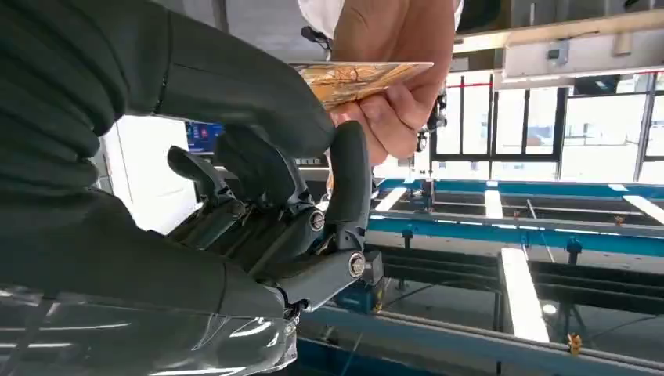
**Question:** Depth reading at pixel [545, 67] (meters)? Just the number.
**Answer:** 2.45

